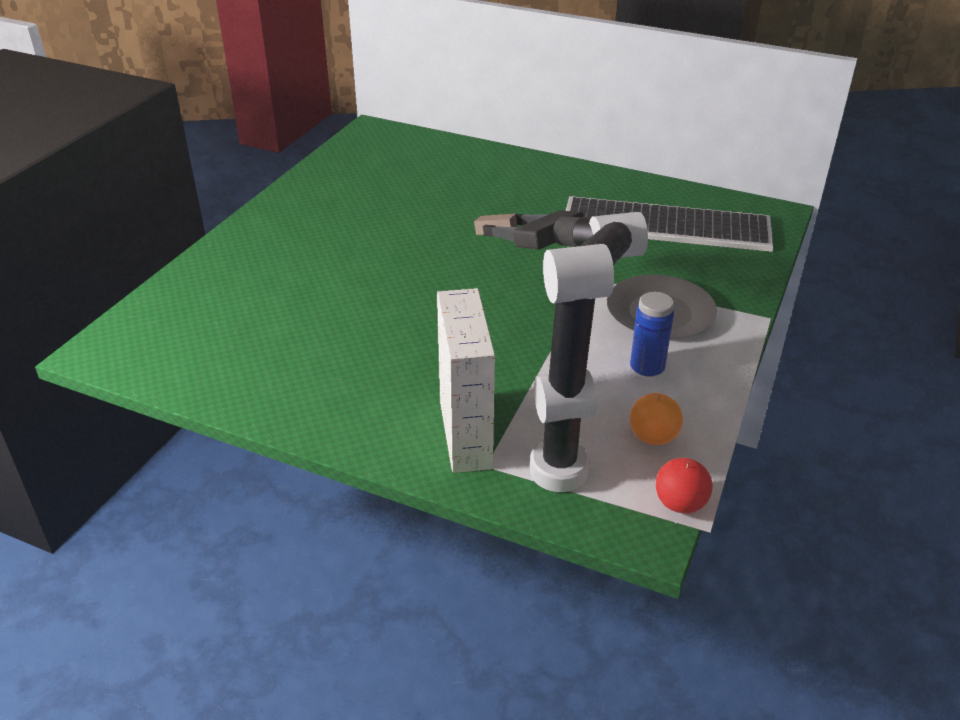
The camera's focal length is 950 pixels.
distance from pixel (576,387) to the jar at (652,334) is roughly 31 cm
The jar at (652,334) is at a depth of 158 cm.
The camera is separated from pixel (576,387) by 132 cm.
The range from the camera to the keyboard at (688,223) is 202 cm.
The plate at (684,294) and pixel (130,199) are 128 cm apart.
Between the plate at (684,294) and pixel (304,587), the lens is nearest to the plate at (684,294).
The 3D distance between the keyboard at (688,223) and the block at (495,221) comes to 55 cm.
